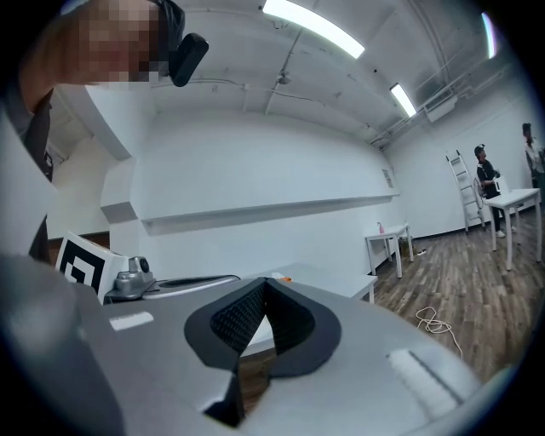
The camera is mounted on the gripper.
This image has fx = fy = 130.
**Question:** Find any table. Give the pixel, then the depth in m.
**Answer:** (x=339, y=283), 0.70 m

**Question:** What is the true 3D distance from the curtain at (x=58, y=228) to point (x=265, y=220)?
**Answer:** I don't see any curtain in this image.

